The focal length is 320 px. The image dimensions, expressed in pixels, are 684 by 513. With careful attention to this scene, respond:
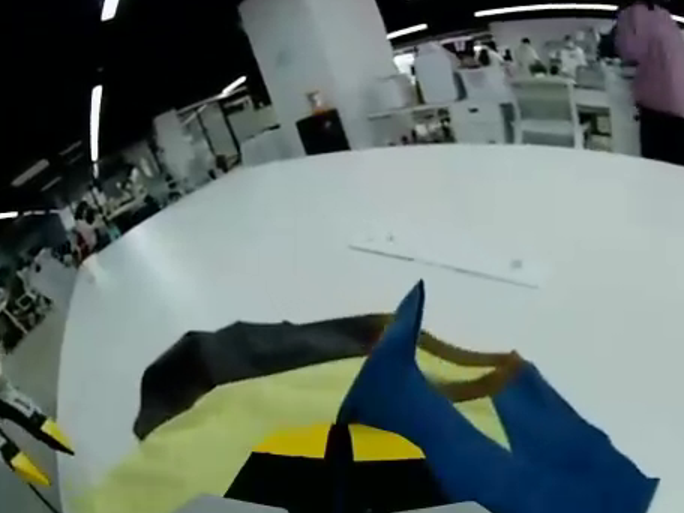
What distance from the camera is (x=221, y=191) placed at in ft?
4.530

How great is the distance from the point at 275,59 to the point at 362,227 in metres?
3.216

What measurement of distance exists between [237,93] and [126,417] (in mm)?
5542

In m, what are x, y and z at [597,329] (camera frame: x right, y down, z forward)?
(0.240, 0.063, 0.221)

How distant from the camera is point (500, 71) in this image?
5.392 ft

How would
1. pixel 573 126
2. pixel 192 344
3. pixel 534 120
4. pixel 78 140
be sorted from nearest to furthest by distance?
1. pixel 192 344
2. pixel 573 126
3. pixel 534 120
4. pixel 78 140

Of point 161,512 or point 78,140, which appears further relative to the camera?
point 78,140

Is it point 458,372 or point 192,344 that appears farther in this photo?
point 192,344

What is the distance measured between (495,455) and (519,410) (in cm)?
5.0

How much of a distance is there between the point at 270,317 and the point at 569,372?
13.41 inches

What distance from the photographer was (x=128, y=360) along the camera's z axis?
1.296 ft

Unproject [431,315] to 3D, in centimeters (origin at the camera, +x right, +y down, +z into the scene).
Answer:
(9.3, 6.1, 31.8)

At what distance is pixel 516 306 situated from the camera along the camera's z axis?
11.27 inches

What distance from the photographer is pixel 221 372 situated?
299 millimetres

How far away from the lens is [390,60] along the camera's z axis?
2.900 metres

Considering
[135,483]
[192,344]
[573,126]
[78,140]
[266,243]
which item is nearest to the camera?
[135,483]

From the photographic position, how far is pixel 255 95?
11.363 ft

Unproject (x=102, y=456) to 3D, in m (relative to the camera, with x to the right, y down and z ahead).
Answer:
(-0.277, 0.230, 0.235)

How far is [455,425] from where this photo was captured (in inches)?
6.74

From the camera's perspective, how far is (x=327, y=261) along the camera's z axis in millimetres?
481

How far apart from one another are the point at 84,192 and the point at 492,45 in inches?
289.95

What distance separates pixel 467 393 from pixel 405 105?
2609 mm

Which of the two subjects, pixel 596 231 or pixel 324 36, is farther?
pixel 324 36
